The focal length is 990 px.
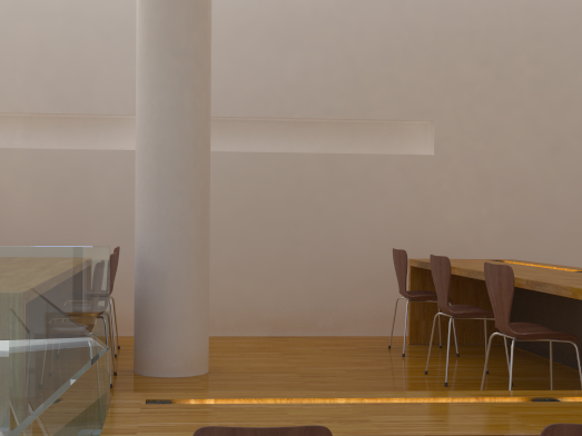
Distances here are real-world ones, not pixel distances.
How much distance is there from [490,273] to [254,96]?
3.28 meters

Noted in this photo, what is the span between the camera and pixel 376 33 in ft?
24.6

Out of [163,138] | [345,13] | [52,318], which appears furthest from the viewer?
[345,13]

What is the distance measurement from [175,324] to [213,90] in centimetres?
246

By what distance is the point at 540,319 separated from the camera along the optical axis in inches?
256

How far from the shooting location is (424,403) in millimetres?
3528

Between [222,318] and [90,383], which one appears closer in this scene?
[90,383]

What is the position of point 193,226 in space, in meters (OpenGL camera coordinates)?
(-0.55, -0.05, -5.47)

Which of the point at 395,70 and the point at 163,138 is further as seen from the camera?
the point at 395,70

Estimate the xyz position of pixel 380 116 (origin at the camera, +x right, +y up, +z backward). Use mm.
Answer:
(670, 768, -7505)

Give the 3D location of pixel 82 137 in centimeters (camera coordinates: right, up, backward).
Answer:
(-158, 61, -745)

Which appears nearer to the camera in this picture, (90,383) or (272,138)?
(90,383)

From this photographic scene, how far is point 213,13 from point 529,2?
2419 mm

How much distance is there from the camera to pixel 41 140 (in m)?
7.41

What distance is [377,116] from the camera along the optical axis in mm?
7503

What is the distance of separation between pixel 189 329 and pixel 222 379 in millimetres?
336

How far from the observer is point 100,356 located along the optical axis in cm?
341

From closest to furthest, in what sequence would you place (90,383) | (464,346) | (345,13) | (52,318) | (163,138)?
(90,383), (52,318), (163,138), (464,346), (345,13)

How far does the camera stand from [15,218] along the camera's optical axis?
718 centimetres

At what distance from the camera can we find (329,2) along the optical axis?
7.46 metres

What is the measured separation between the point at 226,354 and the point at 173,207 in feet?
4.48

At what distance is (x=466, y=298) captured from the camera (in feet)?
23.1

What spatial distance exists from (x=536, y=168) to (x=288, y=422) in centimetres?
499
